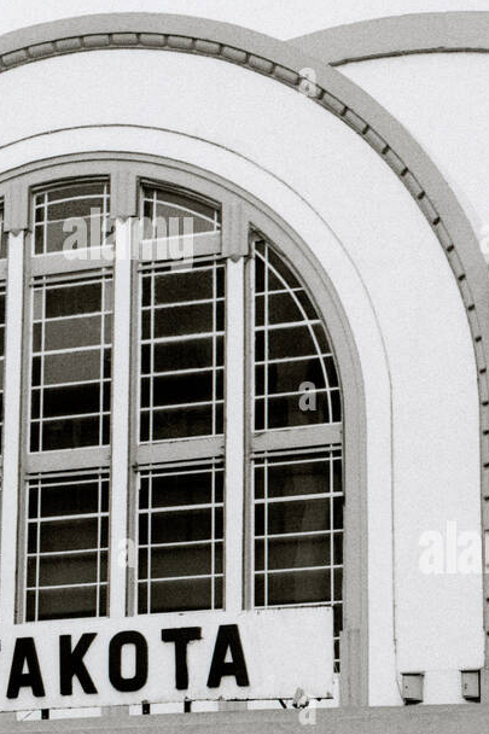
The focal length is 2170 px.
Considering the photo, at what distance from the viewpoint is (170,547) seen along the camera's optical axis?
2101 centimetres

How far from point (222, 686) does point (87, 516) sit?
16.2 feet

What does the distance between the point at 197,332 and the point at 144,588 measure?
258cm

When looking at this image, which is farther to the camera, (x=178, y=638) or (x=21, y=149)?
(x=21, y=149)

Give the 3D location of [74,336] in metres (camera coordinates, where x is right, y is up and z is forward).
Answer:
(-1.71, 0.31, 21.85)

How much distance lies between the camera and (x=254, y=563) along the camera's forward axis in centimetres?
2067

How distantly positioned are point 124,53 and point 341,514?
17.9ft

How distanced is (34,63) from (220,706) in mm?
7173

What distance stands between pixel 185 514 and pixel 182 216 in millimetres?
3114

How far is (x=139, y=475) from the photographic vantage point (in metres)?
21.3

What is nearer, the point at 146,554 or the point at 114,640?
the point at 114,640

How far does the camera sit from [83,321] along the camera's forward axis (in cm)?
2186

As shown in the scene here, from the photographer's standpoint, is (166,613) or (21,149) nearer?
(166,613)

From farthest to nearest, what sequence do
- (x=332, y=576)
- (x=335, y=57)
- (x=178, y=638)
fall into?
(x=335, y=57)
(x=332, y=576)
(x=178, y=638)

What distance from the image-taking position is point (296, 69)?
21.8 m

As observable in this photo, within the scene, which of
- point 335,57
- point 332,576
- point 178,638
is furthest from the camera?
point 335,57

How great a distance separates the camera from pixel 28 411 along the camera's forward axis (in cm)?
2169

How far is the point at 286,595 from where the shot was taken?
67.6 feet

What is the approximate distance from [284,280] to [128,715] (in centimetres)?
549

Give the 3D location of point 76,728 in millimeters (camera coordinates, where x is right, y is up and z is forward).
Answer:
(-1290, -2776, 16756)

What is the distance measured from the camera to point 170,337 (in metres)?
21.5

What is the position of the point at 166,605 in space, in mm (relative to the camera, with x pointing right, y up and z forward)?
(-753, -2281, 20886)

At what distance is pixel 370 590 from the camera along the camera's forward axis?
65.9ft
